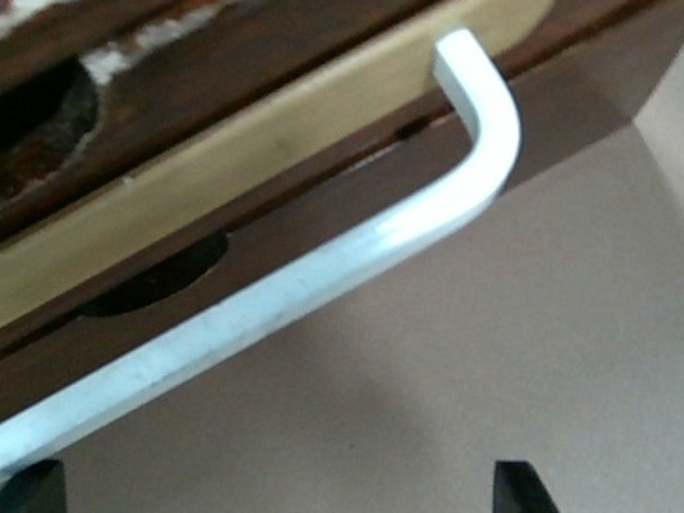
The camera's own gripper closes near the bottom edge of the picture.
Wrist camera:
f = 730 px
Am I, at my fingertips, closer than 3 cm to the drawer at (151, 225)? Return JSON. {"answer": false}
